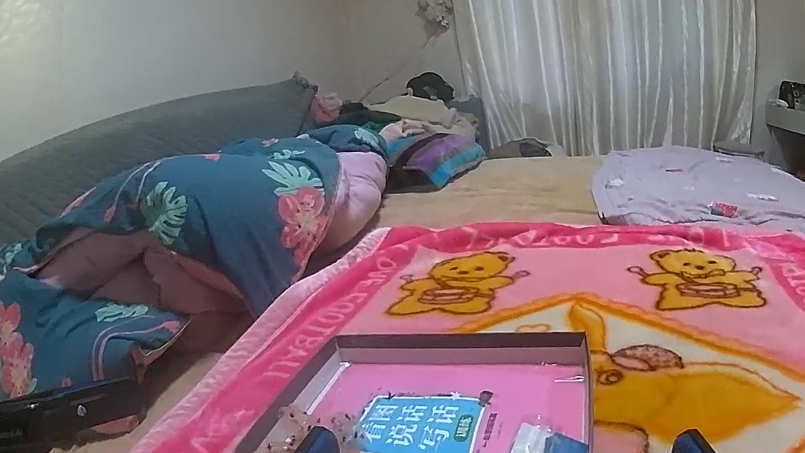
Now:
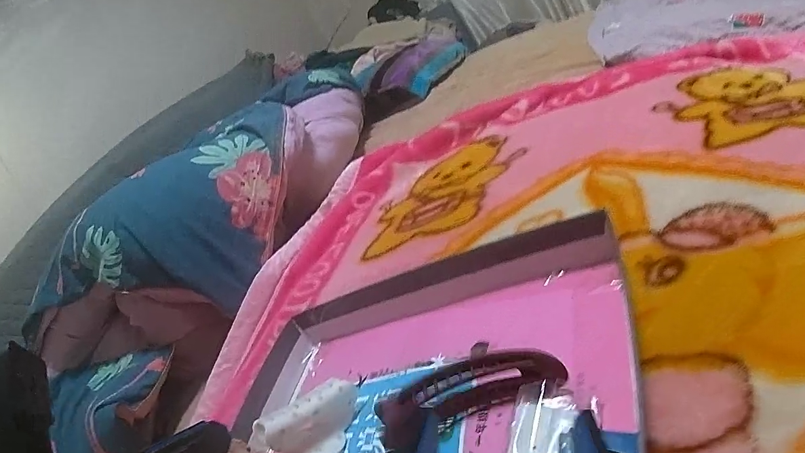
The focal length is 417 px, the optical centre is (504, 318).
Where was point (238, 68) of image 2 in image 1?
[281, 86]
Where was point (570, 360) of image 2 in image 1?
[545, 413]
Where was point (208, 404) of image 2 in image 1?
[217, 377]
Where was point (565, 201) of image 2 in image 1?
[553, 319]
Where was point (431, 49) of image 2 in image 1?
[457, 145]
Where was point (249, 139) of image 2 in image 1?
[311, 174]
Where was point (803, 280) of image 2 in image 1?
[692, 397]
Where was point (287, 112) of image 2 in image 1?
[340, 162]
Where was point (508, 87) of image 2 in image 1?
[518, 211]
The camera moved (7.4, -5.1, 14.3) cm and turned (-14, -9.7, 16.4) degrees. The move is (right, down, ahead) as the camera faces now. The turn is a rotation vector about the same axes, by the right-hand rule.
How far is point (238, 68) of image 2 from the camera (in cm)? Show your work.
Match in image 1: (281, 86)
Lens distortion: too large to triangulate
Depth by eye ≈ 144.9 cm
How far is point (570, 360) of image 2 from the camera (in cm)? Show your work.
Match in image 1: (545, 413)
Lens distortion: small
Corrected for the turn = (545, 413) rotated by (14, 9.7, -16.4) degrees = (627, 286)
Disparity in y = 286 - 360 = -74 px
Pixels from centre = 286 - 318 = -32 px
Depth = (focal length * move down - pixels from centre * move ahead) / disparity = (417 * (-5.1) - (-32) * 14.3) / (-74) = (-2126.7 - (-457.6)) / (-74) = -1669.1 / (-74) = 22.6 cm
